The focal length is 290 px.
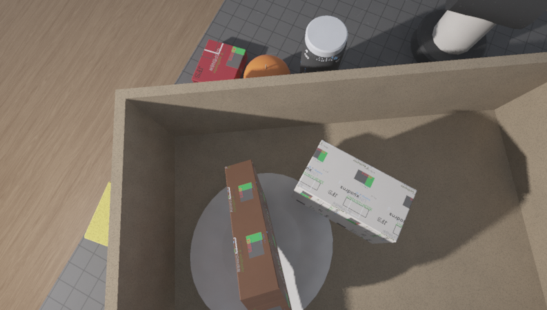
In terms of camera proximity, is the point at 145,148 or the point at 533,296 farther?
the point at 533,296

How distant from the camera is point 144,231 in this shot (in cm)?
37.8

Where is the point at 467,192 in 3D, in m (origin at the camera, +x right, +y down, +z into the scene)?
(0.325, 0.063, 0.483)

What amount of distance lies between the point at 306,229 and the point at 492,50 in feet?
1.61

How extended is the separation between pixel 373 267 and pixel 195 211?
30.7cm

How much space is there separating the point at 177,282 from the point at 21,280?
1262mm

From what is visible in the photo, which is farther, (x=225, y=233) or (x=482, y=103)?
(x=482, y=103)

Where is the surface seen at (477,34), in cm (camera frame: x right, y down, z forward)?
(31.9, -18.8, 45.0)

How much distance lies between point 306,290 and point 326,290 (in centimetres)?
10.7

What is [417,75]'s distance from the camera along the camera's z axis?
14.18 inches

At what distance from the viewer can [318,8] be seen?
0.57 meters

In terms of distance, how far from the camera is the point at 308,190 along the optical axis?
0.34 metres

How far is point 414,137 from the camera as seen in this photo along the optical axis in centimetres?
50.7

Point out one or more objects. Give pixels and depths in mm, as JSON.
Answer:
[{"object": "jar", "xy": [323, 45], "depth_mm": 394}, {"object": "box", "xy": [255, 242], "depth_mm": 300}]

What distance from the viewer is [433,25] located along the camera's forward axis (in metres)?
0.52

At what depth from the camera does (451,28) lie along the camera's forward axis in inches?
18.32

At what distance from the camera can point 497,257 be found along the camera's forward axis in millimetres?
459
